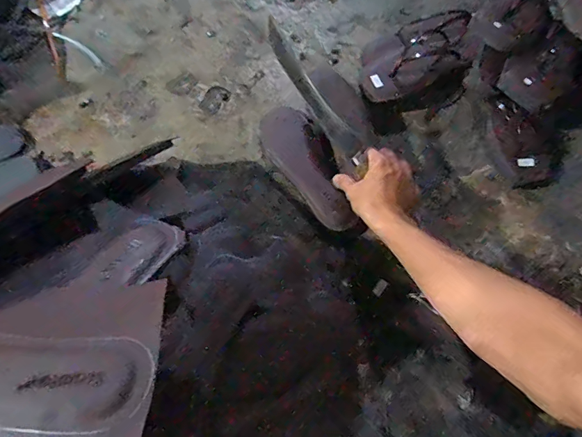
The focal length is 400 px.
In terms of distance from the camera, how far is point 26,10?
29.54 inches

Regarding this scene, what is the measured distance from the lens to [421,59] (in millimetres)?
655

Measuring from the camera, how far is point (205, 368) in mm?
543

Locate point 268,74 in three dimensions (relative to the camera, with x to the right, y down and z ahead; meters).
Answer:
(-0.039, -0.259, 0.718)

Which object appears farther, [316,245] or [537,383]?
[316,245]

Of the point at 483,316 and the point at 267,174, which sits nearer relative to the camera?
the point at 483,316

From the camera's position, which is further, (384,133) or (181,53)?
(181,53)

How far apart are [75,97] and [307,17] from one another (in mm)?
449

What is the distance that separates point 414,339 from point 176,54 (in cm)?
64.6

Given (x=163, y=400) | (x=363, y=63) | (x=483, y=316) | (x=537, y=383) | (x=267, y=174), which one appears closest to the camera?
(x=537, y=383)

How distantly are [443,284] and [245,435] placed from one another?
329 mm

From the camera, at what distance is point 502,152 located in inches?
24.88

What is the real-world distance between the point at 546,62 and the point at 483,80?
9.3 cm

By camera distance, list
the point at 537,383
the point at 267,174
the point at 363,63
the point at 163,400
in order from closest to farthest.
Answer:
the point at 537,383, the point at 163,400, the point at 267,174, the point at 363,63

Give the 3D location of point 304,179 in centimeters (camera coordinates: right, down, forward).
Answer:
(2.3, -6.1, 62.8)

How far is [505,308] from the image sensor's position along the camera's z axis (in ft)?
1.165

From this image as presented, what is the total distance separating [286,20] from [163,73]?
255mm

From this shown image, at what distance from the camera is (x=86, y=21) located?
0.777m

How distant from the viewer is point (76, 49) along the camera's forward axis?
2.456ft

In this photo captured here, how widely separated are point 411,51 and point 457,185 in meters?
0.237

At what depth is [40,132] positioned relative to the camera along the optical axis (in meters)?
0.679

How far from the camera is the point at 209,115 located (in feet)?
2.275

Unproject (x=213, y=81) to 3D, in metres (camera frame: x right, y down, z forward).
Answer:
(-0.138, -0.244, 0.720)
